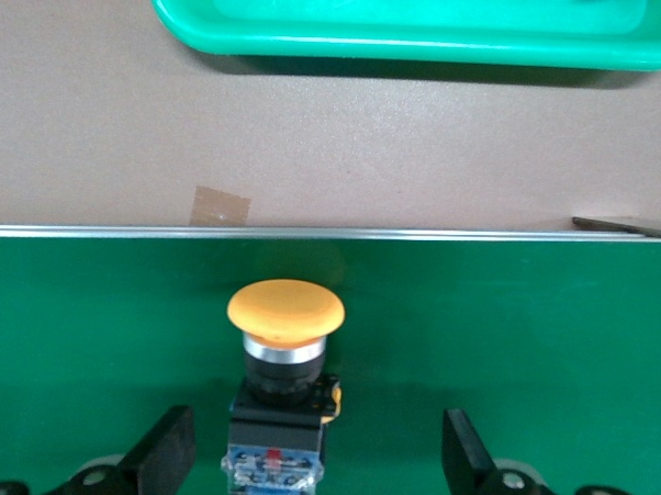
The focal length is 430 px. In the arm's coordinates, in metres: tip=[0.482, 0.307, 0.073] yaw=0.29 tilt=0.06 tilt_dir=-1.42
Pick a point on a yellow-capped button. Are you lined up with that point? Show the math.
Yellow-capped button: pixel (284, 313)
Where the gripper would land: (321, 419)
Gap right in the image ≈ -0.010 m
Gap up in the image ≈ 0.047 m
Image right, in the arm's axes = (cos(yaw), sin(yaw)) = (cos(0.29), sin(0.29)) = (0.958, 0.286)
Image up, in the arm's axes = (-sin(yaw), cos(yaw)) = (-0.286, 0.958)
Move = gap right × image right + gap up × image up = -0.010 × (0.958, 0.286) + 0.047 × (-0.286, 0.958) = (-0.023, 0.042) m
Target = tip + move = (0.482, 0.307) + (-0.023, 0.042) = (0.459, 0.349) m
Length of the move = √((-0.023)² + 0.042²) = 0.048 m
Lined up (within 0.02 m)? 0.048 ≥ 0.02, so no
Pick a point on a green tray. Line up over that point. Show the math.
Green tray: pixel (646, 35)
Where the gripper would land: (321, 419)
Gap right in the image ≈ 0.150 m
Gap up in the image ≈ 0.157 m
Image right, in the arm's axes = (cos(yaw), sin(yaw)) = (cos(0.29), sin(0.29)) = (0.958, 0.286)
Image up, in the arm's axes = (-sin(yaw), cos(yaw)) = (-0.286, 0.958)
Move = gap right × image right + gap up × image up = 0.150 × (0.958, 0.286) + 0.157 × (-0.286, 0.958) = (0.099, 0.193) m
Target = tip + move = (0.482, 0.307) + (0.099, 0.193) = (0.581, 0.500) m
Length of the move = √(0.099² + 0.193²) = 0.217 m
Lined up already (within 0.02 m)? 0.217 ≥ 0.02, so no
